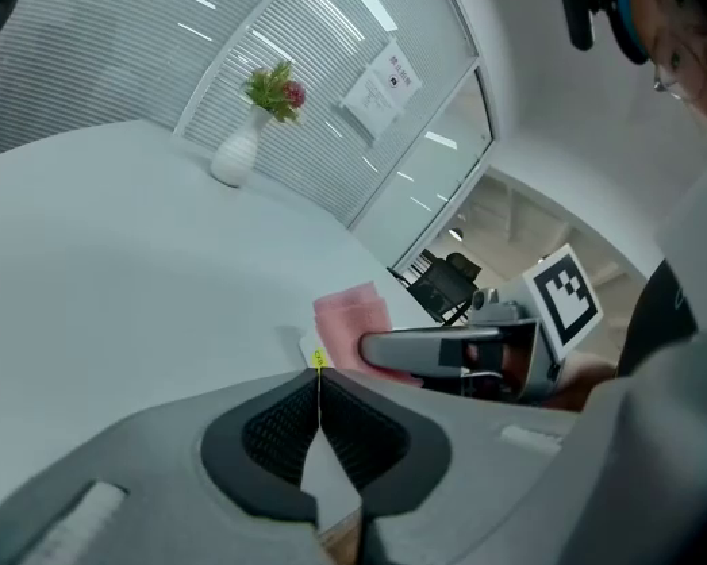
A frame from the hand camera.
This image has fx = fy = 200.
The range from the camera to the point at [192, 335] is 4.7 in.
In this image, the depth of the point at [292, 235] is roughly 16.9 in.
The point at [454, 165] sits 69.3 in from the camera.
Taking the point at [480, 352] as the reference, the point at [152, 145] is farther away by 6.1 in.
